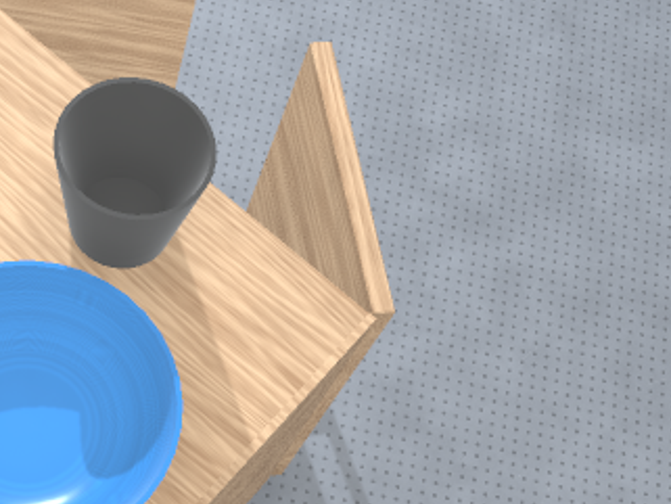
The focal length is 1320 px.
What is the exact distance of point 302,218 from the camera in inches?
35.63

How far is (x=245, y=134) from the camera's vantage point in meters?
1.205

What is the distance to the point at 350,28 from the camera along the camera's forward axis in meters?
1.286

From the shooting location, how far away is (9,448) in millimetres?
685

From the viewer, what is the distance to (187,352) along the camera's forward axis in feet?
2.430

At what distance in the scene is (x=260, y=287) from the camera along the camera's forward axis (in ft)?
2.528

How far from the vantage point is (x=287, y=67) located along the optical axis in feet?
4.096

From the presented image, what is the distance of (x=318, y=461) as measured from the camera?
3.541 ft
